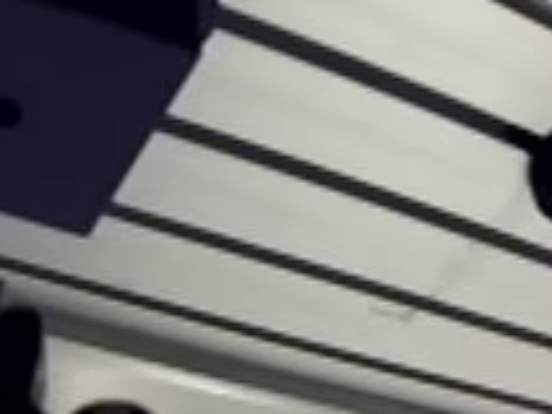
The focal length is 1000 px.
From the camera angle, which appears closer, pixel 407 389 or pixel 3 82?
pixel 3 82

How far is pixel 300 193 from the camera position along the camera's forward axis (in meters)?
0.374

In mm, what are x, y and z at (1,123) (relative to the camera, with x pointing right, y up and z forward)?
(-68, 21, 242)

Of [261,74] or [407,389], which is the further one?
[407,389]

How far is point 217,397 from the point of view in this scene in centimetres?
46.5

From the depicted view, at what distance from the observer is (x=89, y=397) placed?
45.9 centimetres

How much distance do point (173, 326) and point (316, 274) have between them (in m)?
0.071

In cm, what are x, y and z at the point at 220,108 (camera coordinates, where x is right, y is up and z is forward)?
(-1.9, 3.4, 33.9)

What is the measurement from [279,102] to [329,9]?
43mm

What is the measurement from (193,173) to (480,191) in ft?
0.361

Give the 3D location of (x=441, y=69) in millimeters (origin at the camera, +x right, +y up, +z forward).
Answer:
(56, 46, 331)

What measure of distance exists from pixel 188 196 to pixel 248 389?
0.127m

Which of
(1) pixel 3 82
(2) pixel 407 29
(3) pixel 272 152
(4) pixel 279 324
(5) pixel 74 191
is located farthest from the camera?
(4) pixel 279 324

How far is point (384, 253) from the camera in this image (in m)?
0.406

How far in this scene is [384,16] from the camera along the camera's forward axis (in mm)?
314

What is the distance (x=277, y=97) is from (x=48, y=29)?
127 mm

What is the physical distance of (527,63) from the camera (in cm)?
33.1

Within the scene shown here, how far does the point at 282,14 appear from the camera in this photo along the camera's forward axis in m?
0.310

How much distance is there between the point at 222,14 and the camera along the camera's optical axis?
313mm

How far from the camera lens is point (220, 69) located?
32.6cm

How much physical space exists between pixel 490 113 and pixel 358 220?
0.230ft

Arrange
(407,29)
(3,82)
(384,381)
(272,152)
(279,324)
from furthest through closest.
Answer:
(384,381) → (279,324) → (272,152) → (407,29) → (3,82)
